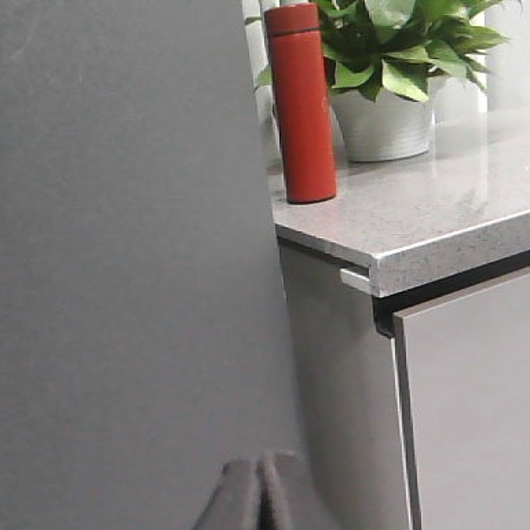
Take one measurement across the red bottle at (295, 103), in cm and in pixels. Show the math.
Real size ≈ 6.8 cm
Edge pixels: (276, 106), (326, 100)
Apparent size = sqrt((326 - 276)^2 + (106 - 100)^2) = 50 px
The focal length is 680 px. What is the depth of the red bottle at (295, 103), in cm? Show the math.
Depth = focal length * real size / apparent size = 680 * 6.8 / 50 = 92.5 cm
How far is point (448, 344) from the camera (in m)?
0.729
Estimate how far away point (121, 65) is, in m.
0.502
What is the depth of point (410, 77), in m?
1.093
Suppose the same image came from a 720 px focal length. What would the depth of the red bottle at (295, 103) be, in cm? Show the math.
Depth = focal length * real size / apparent size = 720 * 6.8 / 50 = 97.9 cm
